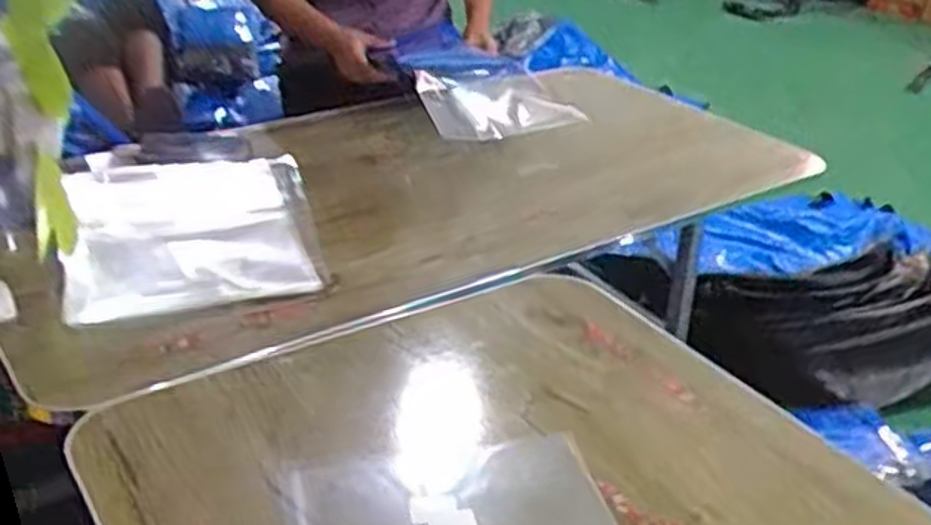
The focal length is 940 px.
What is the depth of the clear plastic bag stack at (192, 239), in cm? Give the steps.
Endpoints: (59, 258), (312, 220)
Actual span ≈ 30.6 cm
Span in the image = √((312 - 59)² + (258 - 220)²) = 256 px
Distance = focal length · actual span / span in the image = 940 · 30.6 / 256 = 112.4 cm
